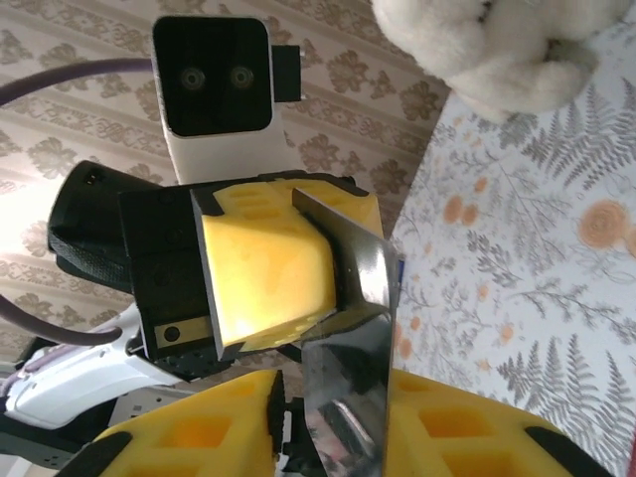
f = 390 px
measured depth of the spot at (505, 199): 16.9 in.
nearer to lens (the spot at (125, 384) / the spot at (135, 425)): The spot at (135, 425).
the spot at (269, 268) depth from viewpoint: 3.4 in.
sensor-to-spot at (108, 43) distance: 22.4 in.
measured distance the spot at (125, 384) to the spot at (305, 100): 19.7 in.
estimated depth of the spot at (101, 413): 15.5 in.
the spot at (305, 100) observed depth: 25.4 in.
